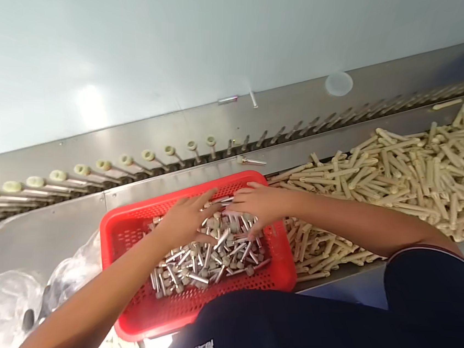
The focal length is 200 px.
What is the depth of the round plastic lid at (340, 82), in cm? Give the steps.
Edge pixels: (324, 84), (353, 84)
Actual size ≈ 10.4 cm
Apparent size = 353 − 324 = 29 px
Depth = focal length × actual size / apparent size = 200 × 10.4 / 29 = 71.7 cm
